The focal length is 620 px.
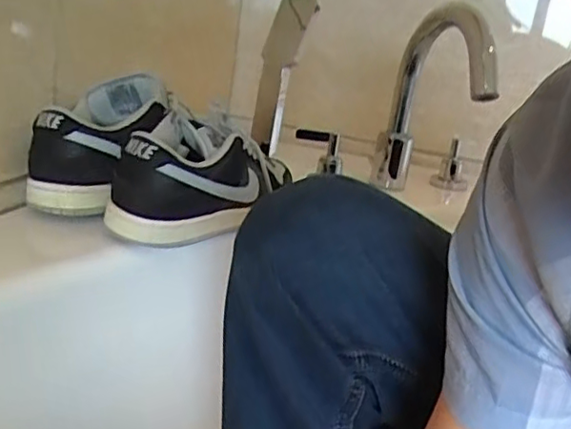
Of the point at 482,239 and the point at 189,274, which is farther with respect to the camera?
the point at 189,274

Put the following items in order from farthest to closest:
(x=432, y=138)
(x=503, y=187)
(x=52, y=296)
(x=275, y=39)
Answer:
(x=432, y=138)
(x=275, y=39)
(x=52, y=296)
(x=503, y=187)

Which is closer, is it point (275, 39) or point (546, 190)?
point (546, 190)

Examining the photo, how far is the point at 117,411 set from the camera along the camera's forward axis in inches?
21.37

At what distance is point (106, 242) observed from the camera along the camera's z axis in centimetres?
54.9

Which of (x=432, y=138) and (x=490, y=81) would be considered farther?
(x=432, y=138)

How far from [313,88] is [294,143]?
0.320 ft

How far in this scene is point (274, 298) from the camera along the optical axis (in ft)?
1.27

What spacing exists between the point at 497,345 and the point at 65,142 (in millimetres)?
413

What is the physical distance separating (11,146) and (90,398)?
0.775 ft

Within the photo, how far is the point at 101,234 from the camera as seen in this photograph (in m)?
0.55

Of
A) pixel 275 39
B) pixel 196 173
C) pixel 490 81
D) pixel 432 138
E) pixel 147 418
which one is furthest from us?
pixel 432 138

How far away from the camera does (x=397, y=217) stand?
1.286 ft

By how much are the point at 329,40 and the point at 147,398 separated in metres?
0.63

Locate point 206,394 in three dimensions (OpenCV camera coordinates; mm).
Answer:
(-80, 182, 625)

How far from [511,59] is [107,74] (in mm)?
660

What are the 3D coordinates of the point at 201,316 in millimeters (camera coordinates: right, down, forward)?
(-80, 98, 589)

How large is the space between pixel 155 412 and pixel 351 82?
71.7cm

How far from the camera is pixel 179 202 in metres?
0.53

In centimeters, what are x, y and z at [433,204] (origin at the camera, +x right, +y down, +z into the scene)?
(23.0, -1.6, 95.8)

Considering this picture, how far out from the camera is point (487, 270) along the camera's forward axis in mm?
278

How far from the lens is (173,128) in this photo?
23.60 inches

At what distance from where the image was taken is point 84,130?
0.55m
